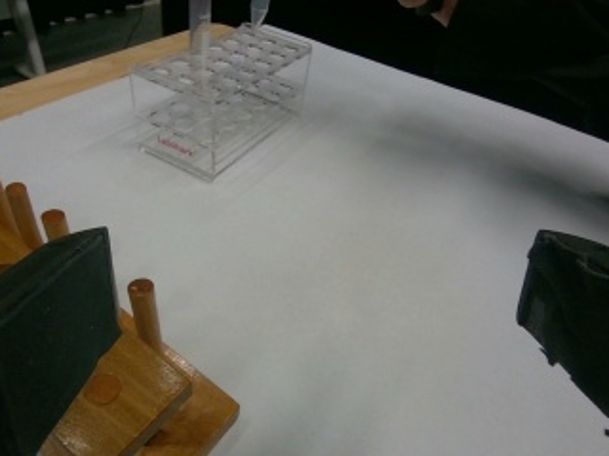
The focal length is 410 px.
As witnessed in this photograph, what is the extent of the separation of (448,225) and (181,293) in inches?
8.45

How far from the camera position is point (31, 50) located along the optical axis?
150.0cm

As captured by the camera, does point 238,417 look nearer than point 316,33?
Yes

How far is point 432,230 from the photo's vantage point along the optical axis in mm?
331

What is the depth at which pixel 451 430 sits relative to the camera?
21.4cm

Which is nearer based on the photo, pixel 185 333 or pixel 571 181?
pixel 185 333

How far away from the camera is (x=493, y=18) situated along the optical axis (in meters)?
0.31

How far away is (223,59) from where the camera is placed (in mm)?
348

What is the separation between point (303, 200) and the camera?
33.5 centimetres

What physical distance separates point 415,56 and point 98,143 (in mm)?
901

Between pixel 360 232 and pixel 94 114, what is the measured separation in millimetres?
275

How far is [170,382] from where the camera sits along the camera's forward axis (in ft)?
0.40

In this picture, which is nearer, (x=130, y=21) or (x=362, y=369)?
(x=362, y=369)

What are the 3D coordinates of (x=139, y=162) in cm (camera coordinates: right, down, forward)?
(-13.8, -5.5, 33.8)

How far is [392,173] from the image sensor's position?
0.38 m

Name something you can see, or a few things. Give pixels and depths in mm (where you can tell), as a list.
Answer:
- wooden rack (132, 379): 121 mm
- clear plastic rack (221, 90)

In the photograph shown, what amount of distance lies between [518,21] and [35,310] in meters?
0.35

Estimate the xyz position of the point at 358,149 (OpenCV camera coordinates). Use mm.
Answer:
(52, -77, 407)
